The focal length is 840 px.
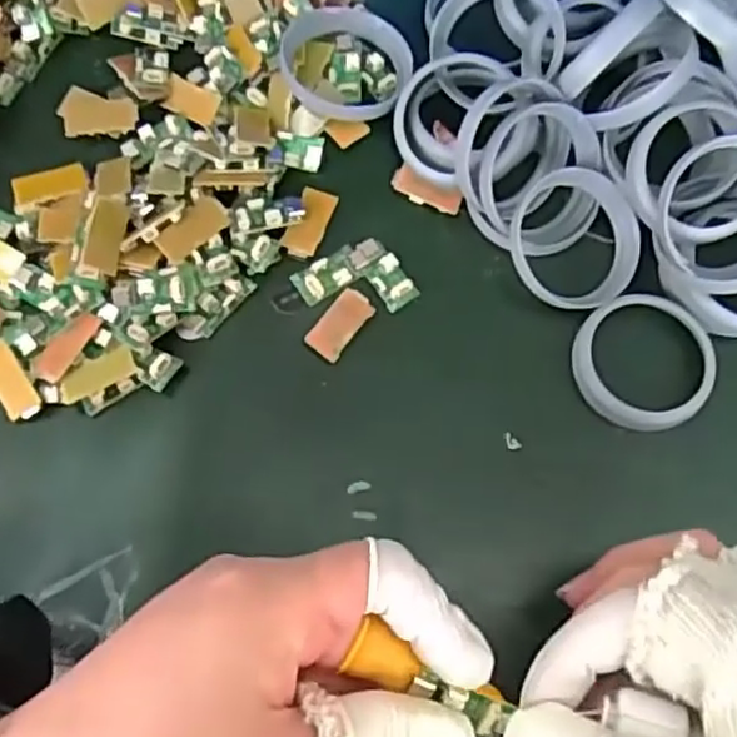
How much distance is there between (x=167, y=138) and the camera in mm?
387

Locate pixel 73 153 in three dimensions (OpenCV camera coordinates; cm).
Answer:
(-13.4, -9.8, 38.6)

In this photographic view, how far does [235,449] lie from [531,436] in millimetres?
121

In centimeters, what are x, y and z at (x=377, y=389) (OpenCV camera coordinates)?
(0.4, 0.9, 35.1)

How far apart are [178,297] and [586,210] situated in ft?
0.599

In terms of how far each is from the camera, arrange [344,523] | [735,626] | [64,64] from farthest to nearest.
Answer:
[64,64] → [344,523] → [735,626]

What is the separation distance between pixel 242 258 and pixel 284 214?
2.6cm

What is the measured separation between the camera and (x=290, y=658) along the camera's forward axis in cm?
21.5

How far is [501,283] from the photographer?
14.52 inches

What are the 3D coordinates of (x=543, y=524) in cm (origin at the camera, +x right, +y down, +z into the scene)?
(7.1, 6.3, 33.8)

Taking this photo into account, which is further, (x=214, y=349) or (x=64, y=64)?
(x=64, y=64)

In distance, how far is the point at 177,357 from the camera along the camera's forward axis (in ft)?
1.134

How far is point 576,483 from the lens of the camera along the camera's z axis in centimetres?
34.3

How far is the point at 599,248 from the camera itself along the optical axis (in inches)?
14.87

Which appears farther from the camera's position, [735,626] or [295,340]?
[295,340]

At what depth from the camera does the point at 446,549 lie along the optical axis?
1.095 feet

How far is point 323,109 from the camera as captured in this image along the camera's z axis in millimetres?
378

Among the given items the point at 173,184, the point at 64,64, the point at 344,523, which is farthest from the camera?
the point at 64,64

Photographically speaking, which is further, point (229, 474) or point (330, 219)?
point (330, 219)

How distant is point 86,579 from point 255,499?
0.069 meters

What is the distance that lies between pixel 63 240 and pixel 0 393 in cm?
6.9

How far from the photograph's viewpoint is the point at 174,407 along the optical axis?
34.3 cm

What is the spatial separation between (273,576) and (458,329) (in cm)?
16.8
